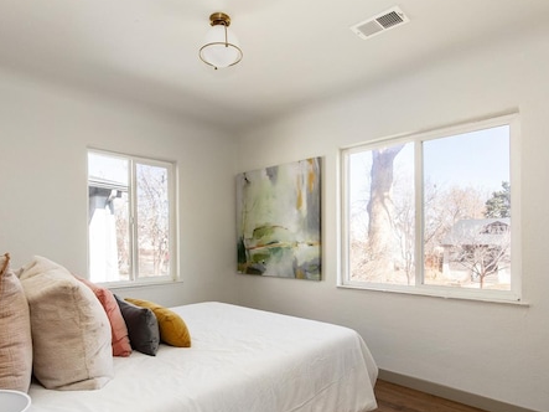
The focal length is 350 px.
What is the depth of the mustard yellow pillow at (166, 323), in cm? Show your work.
Opposite edges: (125, 298), (191, 346)
True size ≈ 46.9 cm
Size in the image = √((191 - 125)² + (346 - 298)²) = 82 px
Depth = focal length · true size / size in the image = 350 · 46.9 / 82 = 200.2 cm
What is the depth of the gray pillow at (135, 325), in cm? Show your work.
Opposite edges: (115, 295), (154, 355)
True size ≈ 39.6 cm
Size in the image = √((154 - 115)² + (355 - 295)²) = 72 px
Depth = focal length · true size / size in the image = 350 · 39.6 / 72 = 192.5 cm
